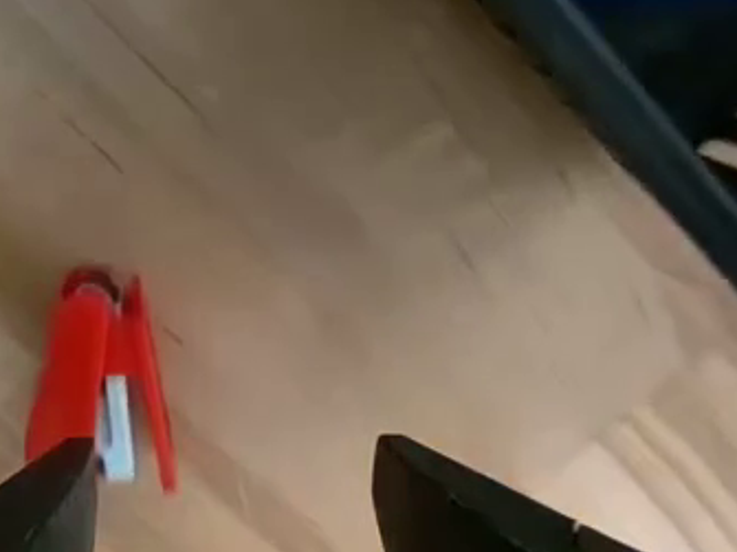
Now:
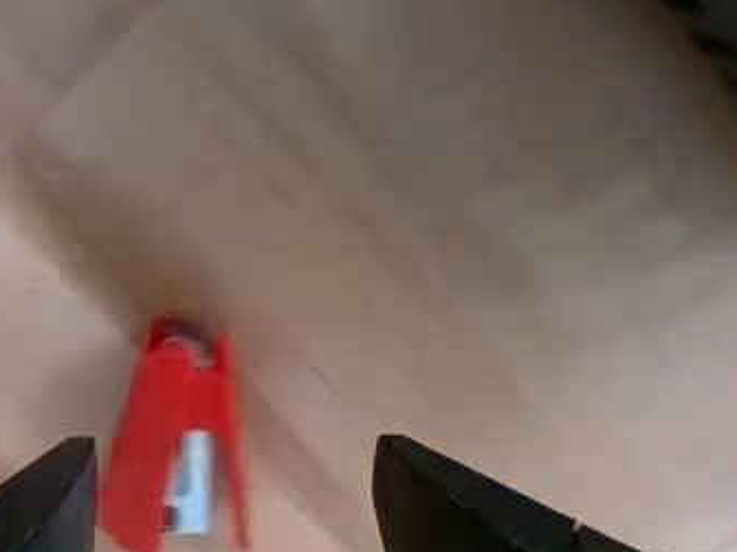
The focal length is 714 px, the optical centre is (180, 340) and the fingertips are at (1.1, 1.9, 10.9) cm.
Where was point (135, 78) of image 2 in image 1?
out of view
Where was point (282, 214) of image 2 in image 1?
[119, 182]
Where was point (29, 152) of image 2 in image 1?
out of view
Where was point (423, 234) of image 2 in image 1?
[254, 192]
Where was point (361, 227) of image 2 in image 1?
[196, 190]
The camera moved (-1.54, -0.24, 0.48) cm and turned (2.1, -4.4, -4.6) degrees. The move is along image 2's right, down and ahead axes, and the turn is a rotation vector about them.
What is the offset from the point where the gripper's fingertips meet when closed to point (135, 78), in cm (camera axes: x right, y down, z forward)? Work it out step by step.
Same point in image 1: out of view, so can't triangulate
Estimated depth: about 10.6 cm
Right of the camera = (x - centre x) * depth / focal length = (135 - 180) * 10.6 / 714 = -0.7 cm
Down from the camera = (y - centre y) * depth / focal length = (78 - 340) * 10.6 / 714 = -3.9 cm
From the fingertips = (right, down, depth) - fingertips = (-0.7, -3.9, 10.6) - (1.1, 1.9, 10.9) = (-1.8, -5.8, -0.3) cm
Between the fingers? no
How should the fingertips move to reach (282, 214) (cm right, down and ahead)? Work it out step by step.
Same point in image 1: (119, 182)
Lens distortion: small
With the camera's turn undone = (119, 182) rotated by (-2.1, 4.4, 4.6) degrees = (186, 208)
Shift in x = 186 - 282 = -96 px
Pixels from centre = 186 - 180 = 6 px
Depth = (focal length * move right - pixels from centre * move ahead) / shift = (714 * (-1.54) - 6 * 0.48) / (-96) = (-1099.56 - 2.88) / (-96) = -1102.44 / (-96) = 11.5 cm
Right of the camera = (x - centre x) * depth / focal length = (282 - 180) * 11.5 / 714 = 1.6 cm
Down from the camera = (y - centre y) * depth / focal length = (214 - 340) * 11.5 / 714 = -2.0 cm
From the fingertips = (right, down, depth) - fingertips = (1.6, -2.0, 11.5) - (1.1, 1.9, 10.9) = (0.5, -3.9, 0.6) cm
Between the fingers? no
